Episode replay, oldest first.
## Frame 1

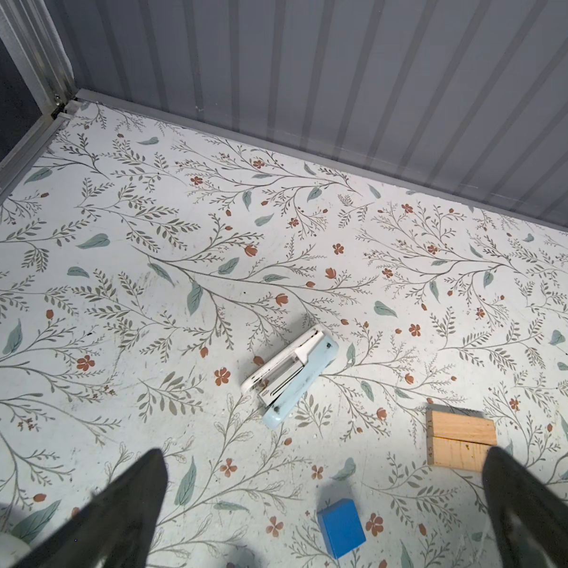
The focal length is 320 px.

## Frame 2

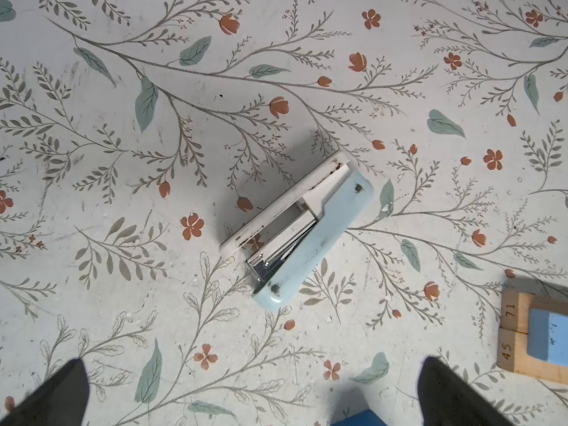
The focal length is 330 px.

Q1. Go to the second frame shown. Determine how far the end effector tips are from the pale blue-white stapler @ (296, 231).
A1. Roughly 0.12 m

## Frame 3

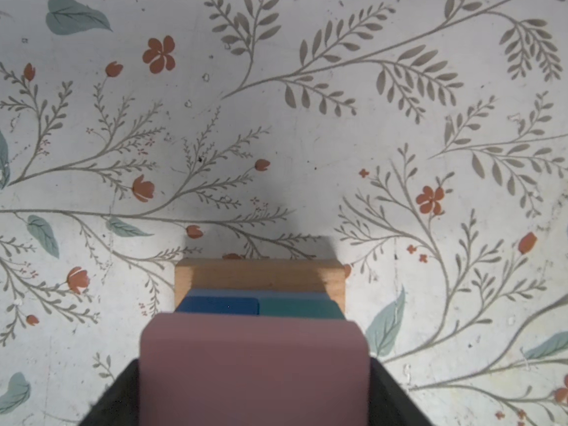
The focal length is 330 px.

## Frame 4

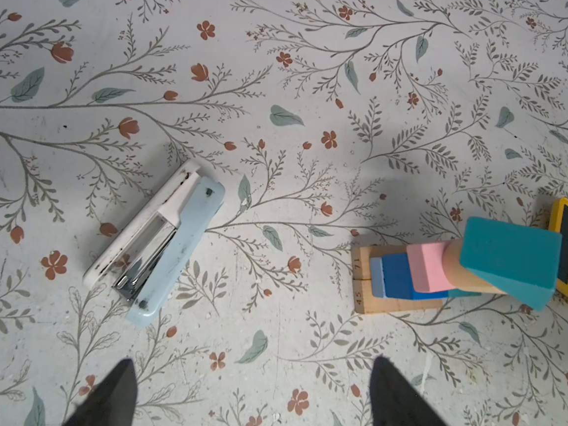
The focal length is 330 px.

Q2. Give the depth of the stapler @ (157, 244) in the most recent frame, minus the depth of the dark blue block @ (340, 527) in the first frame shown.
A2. -0.05 m

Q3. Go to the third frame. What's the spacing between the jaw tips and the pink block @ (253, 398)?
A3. Roughly 0.01 m

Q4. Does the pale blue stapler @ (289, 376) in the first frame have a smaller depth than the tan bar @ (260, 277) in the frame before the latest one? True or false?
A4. False

